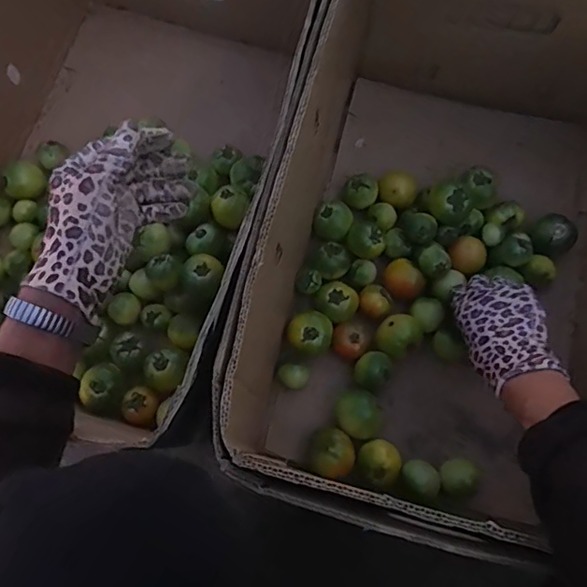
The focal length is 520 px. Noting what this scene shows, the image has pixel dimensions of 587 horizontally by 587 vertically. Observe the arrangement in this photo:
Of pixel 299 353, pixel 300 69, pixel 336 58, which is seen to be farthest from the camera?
pixel 336 58

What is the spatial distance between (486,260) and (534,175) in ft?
0.45

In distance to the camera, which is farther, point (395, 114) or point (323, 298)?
point (395, 114)

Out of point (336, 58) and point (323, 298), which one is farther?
point (336, 58)

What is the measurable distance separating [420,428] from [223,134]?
438 mm

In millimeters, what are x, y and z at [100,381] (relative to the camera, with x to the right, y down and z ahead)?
(-196, 90, 527)

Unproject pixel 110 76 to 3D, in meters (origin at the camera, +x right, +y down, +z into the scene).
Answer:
(-0.244, -0.290, 0.691)

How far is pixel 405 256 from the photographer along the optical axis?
59.1cm

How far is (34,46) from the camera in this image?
634 mm

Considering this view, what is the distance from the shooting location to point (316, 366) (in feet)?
1.88

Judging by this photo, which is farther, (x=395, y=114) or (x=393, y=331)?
(x=395, y=114)

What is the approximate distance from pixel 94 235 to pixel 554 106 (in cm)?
56.8

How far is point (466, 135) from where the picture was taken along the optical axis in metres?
0.66

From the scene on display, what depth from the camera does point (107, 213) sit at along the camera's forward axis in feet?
1.14

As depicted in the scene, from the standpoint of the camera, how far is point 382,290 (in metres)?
0.58

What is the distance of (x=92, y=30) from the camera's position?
70.3cm

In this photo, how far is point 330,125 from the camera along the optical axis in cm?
65.2

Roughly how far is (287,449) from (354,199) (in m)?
0.29

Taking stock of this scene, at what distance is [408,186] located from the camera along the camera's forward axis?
1.969 ft

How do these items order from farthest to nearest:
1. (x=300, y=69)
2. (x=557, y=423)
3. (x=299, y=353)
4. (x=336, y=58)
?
(x=336, y=58) > (x=299, y=353) > (x=300, y=69) > (x=557, y=423)

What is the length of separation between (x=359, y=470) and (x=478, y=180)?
1.155 feet

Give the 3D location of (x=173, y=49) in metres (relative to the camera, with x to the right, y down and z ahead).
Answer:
(-0.163, -0.332, 0.703)

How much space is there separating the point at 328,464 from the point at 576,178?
1.488 feet
